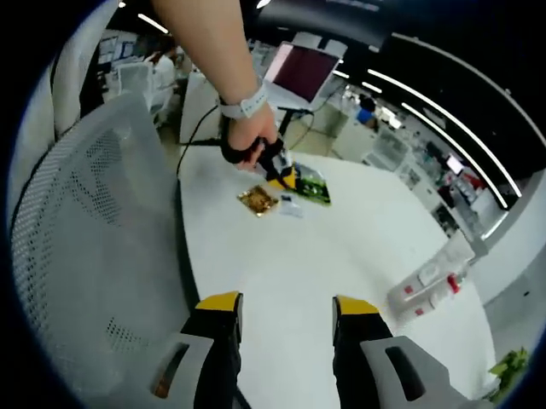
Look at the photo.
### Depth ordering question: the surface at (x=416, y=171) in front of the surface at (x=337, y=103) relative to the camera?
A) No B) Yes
B) Yes

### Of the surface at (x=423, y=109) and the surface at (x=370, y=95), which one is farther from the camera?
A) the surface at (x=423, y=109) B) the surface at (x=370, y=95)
B) the surface at (x=370, y=95)

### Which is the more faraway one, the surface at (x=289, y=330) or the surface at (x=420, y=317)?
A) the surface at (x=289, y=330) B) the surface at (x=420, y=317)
B) the surface at (x=420, y=317)

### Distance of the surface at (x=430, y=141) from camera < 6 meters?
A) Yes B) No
A) Yes

